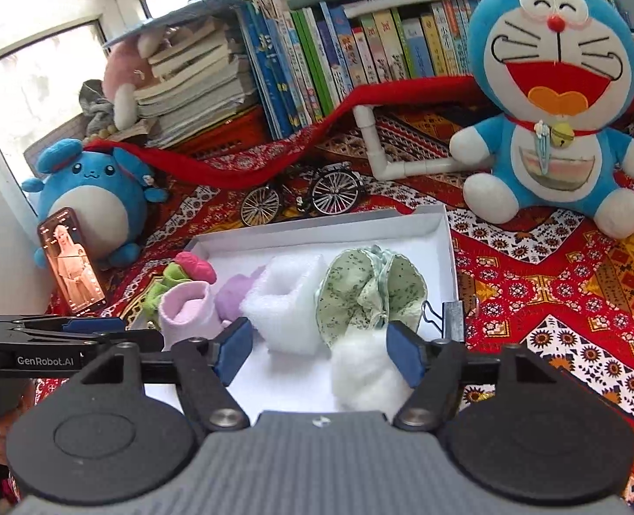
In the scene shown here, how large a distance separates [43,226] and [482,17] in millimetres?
610

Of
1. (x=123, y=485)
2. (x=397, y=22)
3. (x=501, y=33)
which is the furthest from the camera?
(x=397, y=22)

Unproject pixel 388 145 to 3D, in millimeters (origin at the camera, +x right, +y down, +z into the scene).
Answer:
(98, -151, 417)

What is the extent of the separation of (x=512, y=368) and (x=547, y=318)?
0.169 meters

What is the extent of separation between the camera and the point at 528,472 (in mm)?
36

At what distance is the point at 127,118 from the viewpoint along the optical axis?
420mm

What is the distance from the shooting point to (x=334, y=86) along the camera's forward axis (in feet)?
1.341

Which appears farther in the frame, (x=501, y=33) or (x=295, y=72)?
(x=295, y=72)

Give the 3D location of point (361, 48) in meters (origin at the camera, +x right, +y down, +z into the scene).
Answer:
(0.058, -0.277, 0.365)

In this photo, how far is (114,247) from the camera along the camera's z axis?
0.464m

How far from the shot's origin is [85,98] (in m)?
0.501

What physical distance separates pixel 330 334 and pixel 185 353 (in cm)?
15.4

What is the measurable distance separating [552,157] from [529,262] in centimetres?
9.7

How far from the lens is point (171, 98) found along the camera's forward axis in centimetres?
41.1

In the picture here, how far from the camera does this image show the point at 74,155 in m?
0.397

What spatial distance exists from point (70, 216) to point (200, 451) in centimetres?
49.2

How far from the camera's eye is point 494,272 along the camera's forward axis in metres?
0.244

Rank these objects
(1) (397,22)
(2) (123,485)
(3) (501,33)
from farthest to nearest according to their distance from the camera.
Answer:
(1) (397,22)
(3) (501,33)
(2) (123,485)

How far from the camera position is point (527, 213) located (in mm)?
286

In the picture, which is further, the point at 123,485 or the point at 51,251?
the point at 51,251

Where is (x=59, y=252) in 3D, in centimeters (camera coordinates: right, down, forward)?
(-39.2, -0.4, 38.1)

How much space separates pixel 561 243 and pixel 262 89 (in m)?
0.416

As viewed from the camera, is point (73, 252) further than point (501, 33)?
Yes
